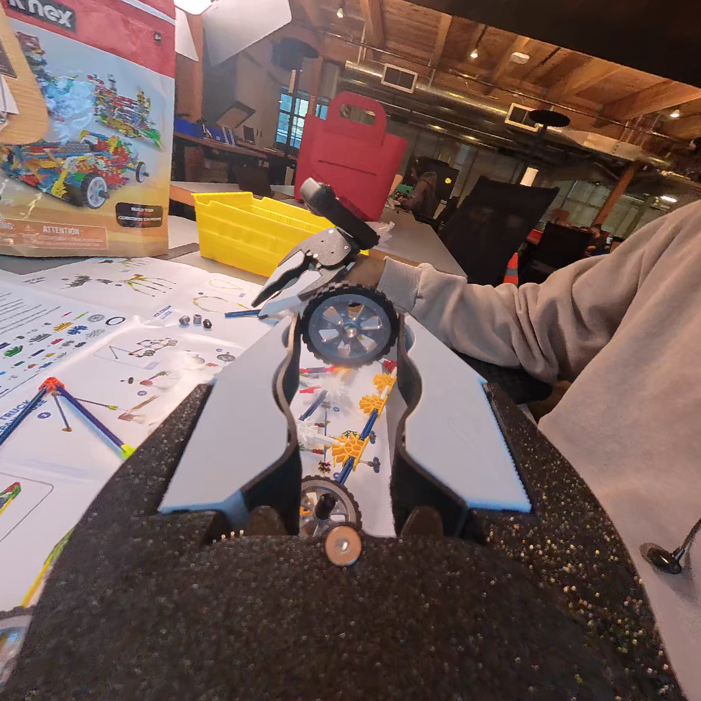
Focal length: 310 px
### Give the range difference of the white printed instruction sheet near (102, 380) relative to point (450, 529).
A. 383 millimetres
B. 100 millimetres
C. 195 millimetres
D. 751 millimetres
C

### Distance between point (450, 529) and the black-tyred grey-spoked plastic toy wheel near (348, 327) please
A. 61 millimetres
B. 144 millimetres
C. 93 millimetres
C

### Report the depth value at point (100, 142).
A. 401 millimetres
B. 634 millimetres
A

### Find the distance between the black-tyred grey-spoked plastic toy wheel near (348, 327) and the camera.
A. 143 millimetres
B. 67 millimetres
A

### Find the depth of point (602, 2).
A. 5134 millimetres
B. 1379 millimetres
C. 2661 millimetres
C

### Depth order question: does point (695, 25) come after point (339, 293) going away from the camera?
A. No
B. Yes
B

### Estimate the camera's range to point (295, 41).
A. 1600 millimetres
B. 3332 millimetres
B

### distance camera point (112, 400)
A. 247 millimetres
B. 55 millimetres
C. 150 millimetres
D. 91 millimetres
A

